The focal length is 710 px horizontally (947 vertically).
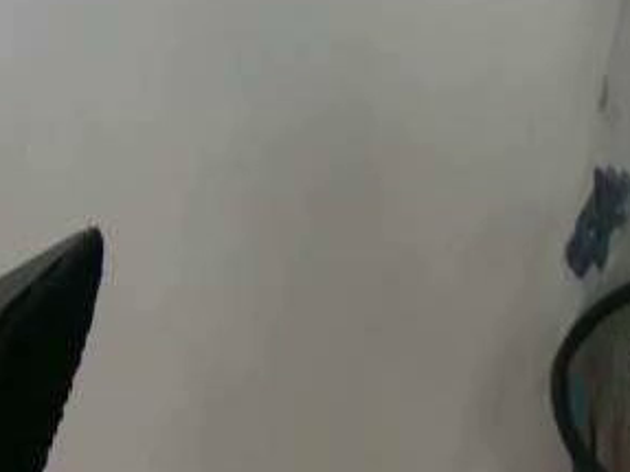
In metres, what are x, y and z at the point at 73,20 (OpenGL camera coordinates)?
(-0.129, 0.086, -0.385)

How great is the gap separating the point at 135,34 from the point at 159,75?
0.021 m

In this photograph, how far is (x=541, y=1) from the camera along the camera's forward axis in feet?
1.373

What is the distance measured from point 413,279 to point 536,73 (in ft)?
0.395

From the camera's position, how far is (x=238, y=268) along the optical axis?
0.435 m

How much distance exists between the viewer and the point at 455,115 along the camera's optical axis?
42.9 centimetres

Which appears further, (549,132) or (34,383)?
(549,132)

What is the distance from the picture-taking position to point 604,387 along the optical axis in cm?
45.5

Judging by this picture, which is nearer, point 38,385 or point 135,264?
point 38,385

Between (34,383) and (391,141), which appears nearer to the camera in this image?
(34,383)

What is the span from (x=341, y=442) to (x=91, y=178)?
0.674 feet

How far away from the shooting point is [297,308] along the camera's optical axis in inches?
17.61

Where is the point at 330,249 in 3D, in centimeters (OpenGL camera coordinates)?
(1.0, -0.6, -44.0)

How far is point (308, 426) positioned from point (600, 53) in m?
0.255

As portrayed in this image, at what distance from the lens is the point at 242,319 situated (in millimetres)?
444

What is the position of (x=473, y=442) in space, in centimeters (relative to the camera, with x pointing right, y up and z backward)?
(11.0, -10.8, -49.2)

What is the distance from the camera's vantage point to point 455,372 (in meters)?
0.476

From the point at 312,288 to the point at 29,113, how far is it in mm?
180

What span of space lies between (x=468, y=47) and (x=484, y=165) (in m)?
0.056

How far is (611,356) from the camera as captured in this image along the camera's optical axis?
1.490ft

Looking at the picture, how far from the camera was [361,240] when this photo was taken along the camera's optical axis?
44.1cm
